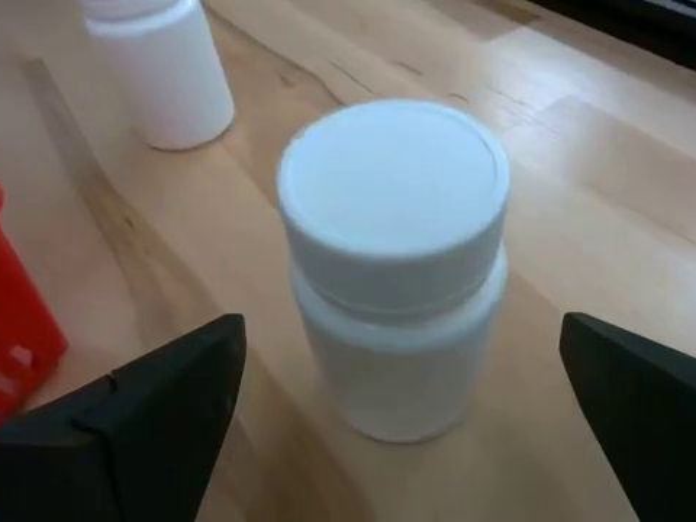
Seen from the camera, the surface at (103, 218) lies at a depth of 174 millimeters.
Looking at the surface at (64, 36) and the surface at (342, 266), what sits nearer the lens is the surface at (342, 266).
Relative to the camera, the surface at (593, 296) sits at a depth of 133 millimeters.
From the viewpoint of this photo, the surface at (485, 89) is 202 millimeters away.
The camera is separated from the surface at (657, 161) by 164 millimeters.
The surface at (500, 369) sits 122 millimeters from the camera.
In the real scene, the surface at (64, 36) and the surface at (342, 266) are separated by 293 millimeters, point to point.
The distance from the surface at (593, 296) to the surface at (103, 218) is 166 millimeters.
